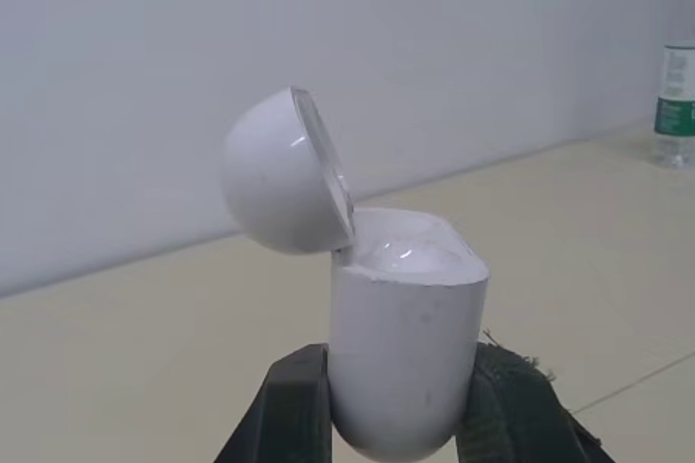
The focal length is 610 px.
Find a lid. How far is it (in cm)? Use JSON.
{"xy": [286, 195], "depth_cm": 7.2}
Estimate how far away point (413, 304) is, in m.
0.075
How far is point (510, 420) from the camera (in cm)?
7.0
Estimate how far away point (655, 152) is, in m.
0.676
